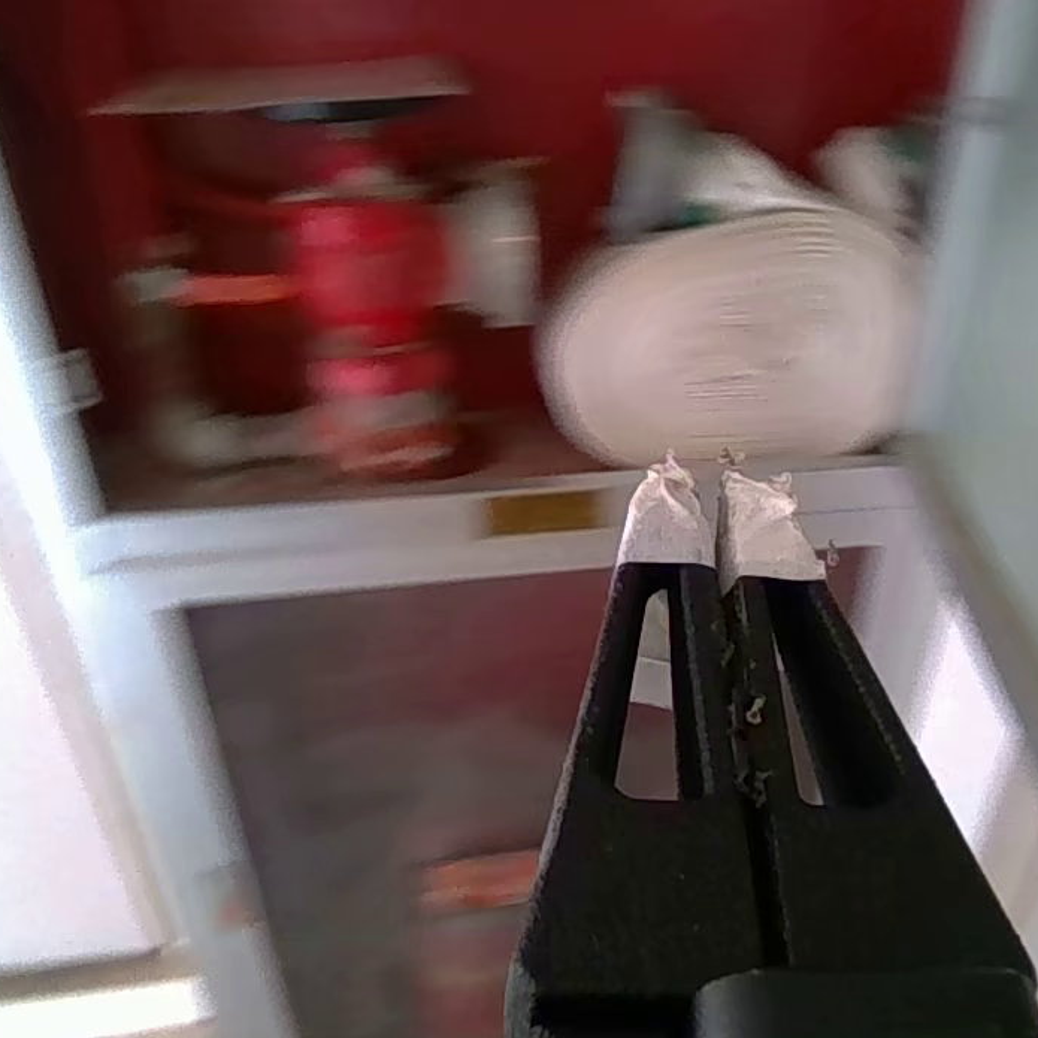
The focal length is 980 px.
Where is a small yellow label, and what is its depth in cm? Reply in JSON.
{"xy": [527, 513], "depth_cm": 72.7}
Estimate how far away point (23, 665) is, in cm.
97.0
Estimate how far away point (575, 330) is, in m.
0.704
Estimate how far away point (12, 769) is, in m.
1.036
